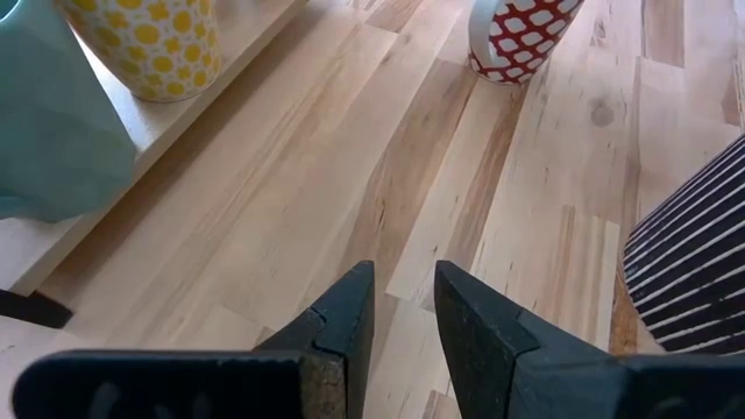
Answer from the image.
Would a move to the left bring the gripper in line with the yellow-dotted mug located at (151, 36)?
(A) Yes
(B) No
A
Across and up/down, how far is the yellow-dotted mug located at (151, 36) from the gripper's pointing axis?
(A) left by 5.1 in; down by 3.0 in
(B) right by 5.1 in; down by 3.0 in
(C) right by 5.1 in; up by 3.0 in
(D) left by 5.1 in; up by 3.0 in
D
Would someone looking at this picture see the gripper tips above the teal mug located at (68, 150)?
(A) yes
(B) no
B
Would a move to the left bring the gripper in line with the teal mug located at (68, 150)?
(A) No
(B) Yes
B
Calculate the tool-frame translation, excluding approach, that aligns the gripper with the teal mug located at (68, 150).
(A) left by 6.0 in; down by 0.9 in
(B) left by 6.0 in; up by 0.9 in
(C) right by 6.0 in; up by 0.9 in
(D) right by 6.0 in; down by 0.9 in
B
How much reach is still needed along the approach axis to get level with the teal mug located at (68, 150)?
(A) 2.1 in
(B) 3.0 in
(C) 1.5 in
B
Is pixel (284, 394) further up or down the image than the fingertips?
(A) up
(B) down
B
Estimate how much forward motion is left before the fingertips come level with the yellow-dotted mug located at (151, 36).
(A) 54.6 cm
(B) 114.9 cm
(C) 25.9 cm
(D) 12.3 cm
D
